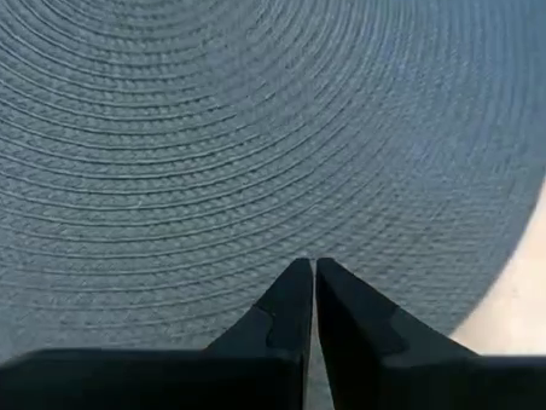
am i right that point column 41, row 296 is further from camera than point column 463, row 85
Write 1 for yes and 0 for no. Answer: 0
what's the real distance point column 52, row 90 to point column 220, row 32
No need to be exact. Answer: ~7 centimeters
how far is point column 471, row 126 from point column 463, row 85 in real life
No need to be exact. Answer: ~2 centimeters
